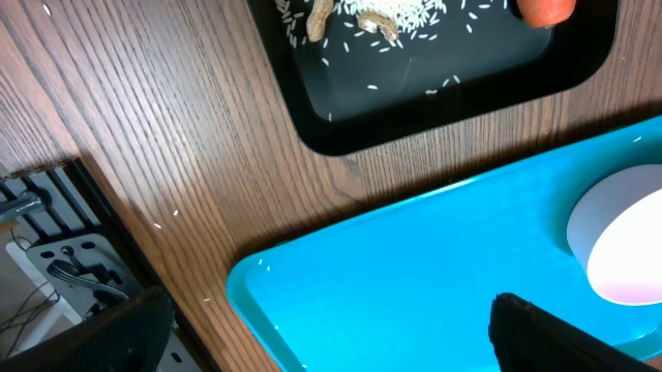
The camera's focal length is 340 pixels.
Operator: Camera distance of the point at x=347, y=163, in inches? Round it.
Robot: ~10 in
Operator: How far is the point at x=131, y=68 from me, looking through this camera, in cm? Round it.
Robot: ~22 cm
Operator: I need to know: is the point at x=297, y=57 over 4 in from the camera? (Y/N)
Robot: Y
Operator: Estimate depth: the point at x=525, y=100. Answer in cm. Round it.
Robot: ~21 cm
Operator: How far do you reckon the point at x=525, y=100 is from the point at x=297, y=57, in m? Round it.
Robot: ~0.15 m
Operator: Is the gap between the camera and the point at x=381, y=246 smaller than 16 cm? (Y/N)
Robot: N
